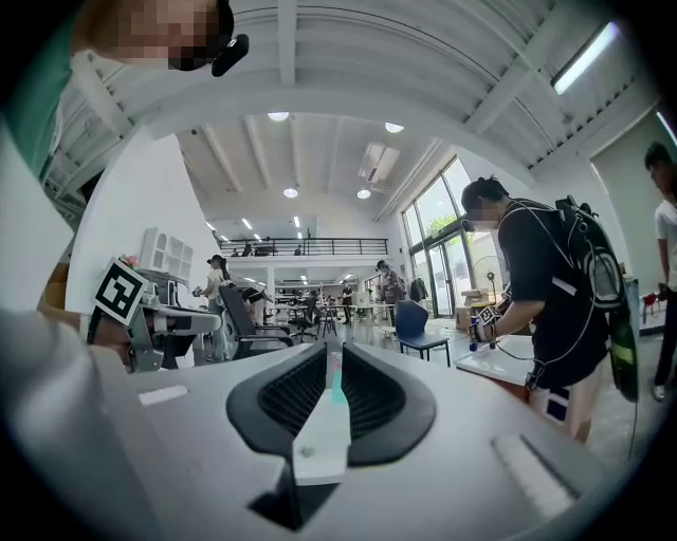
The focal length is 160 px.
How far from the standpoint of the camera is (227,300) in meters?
0.902

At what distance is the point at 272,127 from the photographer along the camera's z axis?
145.37 inches

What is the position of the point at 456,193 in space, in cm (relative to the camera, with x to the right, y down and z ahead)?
(311.6, -188.9, 338.8)

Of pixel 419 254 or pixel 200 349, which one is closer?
pixel 200 349

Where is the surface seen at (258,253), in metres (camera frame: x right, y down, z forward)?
(-3.247, -0.546, 6.232)

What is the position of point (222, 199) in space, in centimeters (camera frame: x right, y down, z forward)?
(-486.4, -286.0, 566.8)

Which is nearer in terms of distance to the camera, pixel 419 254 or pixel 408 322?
pixel 408 322

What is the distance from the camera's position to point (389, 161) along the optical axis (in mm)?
4225

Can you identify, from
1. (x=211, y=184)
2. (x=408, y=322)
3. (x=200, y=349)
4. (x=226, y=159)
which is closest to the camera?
(x=408, y=322)

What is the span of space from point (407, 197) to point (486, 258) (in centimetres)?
324.0

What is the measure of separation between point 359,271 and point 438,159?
4.817 m

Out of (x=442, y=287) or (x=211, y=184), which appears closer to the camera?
(x=442, y=287)

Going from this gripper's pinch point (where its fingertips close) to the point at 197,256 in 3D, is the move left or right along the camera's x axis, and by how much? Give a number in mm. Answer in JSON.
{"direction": "left", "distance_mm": 2712}

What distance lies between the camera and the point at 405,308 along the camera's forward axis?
1.611 m

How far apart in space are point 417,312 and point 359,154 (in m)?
5.179

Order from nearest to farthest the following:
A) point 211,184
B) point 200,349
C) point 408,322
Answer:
1. point 408,322
2. point 200,349
3. point 211,184

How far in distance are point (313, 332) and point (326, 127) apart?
5.767 m

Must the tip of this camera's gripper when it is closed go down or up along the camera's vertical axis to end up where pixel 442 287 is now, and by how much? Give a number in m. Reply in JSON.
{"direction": "down", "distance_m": 0.577}

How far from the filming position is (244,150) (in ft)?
13.923

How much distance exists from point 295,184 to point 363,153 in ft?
9.511

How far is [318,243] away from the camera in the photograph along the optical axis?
6376 millimetres

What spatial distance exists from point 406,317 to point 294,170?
5.870m

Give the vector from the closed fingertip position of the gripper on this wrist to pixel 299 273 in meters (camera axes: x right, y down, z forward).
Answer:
(-1.482, 0.227, 6.207)

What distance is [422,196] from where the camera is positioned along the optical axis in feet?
15.530

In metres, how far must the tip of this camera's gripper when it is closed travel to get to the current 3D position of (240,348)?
1.037

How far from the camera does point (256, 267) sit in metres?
5.748

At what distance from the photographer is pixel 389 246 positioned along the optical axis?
6380 mm
